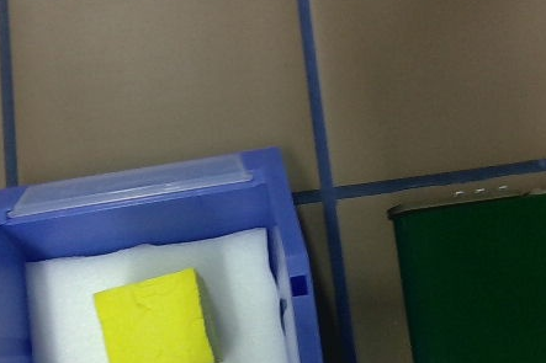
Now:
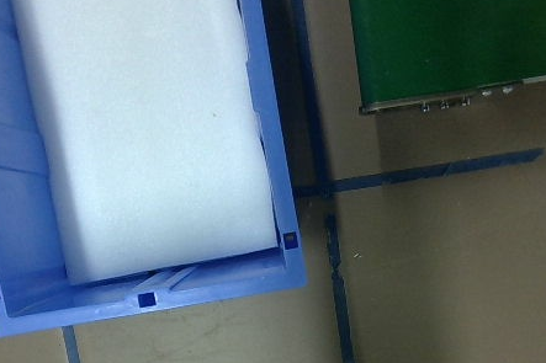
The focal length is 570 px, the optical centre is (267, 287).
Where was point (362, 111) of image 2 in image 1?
out of view
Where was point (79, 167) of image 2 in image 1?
out of view
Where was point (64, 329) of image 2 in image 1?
out of view
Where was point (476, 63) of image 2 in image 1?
out of view
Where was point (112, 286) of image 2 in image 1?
out of view
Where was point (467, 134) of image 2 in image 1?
out of view
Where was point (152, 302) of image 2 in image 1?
out of view
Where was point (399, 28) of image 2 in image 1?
out of view
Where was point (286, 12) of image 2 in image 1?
[328, 319]
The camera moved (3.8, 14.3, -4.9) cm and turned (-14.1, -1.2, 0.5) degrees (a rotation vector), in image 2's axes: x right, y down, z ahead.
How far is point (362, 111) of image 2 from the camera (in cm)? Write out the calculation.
Same point in image 1: out of view, so can't triangulate
Estimated depth ≈ 41.0 cm
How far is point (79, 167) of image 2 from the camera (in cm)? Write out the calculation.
Same point in image 1: out of view, so can't triangulate
Estimated depth ≈ 44.7 cm
